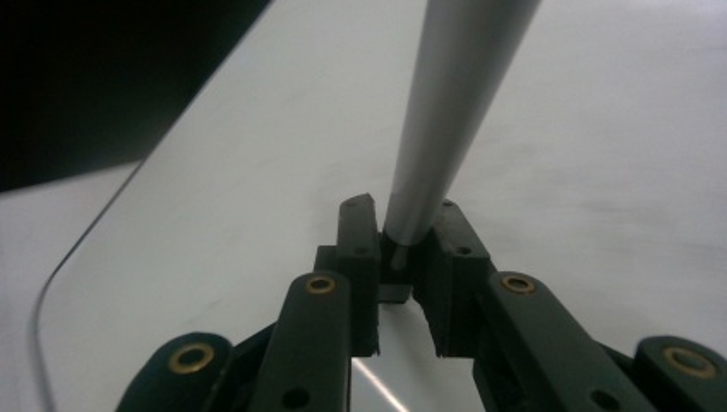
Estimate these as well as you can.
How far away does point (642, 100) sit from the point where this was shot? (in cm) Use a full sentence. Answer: The estimated depth of point (642, 100) from the camera is 11 centimetres.
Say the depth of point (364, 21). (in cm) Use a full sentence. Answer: In this image, the depth of point (364, 21) is roughly 19 centimetres.
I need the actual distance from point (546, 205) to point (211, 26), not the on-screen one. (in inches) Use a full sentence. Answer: The straight-line distance between point (546, 205) and point (211, 26) is 9 inches.
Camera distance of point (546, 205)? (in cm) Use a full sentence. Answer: The distance between the lens and point (546, 205) is 11 centimetres.
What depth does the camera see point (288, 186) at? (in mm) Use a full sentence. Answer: Seen from the camera, point (288, 186) lies at a depth of 162 millimetres.
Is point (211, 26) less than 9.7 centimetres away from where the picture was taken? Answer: no
